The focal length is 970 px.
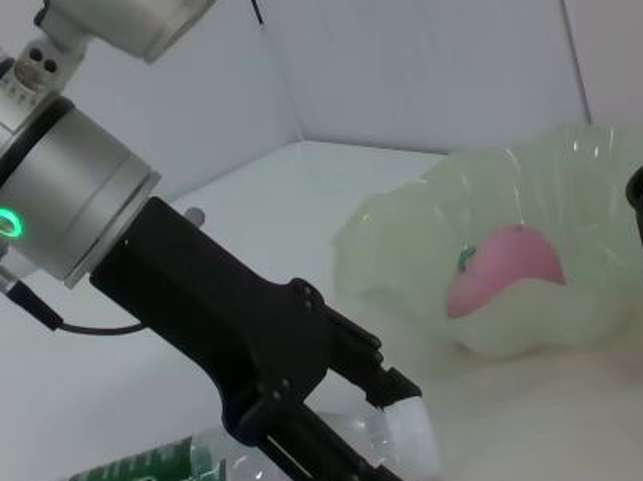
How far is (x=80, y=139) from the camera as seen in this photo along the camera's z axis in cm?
32.9

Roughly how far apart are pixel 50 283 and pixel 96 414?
285 mm

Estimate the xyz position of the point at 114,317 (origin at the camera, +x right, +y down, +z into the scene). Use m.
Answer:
(-0.154, 0.057, 0.718)

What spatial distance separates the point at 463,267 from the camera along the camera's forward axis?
516 mm

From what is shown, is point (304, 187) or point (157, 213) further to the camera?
point (304, 187)

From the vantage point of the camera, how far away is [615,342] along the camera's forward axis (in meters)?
0.47

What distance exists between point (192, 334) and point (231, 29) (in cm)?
64.9

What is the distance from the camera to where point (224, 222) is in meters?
0.84

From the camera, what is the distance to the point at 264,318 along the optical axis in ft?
1.15

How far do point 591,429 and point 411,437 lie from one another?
82mm

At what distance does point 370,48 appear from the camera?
32.78 inches

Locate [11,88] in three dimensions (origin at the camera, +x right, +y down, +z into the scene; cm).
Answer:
(-10.2, -5.0, 31.9)

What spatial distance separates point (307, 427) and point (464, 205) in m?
0.29

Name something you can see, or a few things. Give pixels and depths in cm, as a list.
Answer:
- pale green fruit plate (423, 240): 58.7 cm

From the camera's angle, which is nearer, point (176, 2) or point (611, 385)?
point (176, 2)

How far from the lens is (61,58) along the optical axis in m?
0.32

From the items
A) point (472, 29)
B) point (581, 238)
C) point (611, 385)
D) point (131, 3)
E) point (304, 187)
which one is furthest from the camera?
point (304, 187)

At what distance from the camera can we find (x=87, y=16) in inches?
12.17
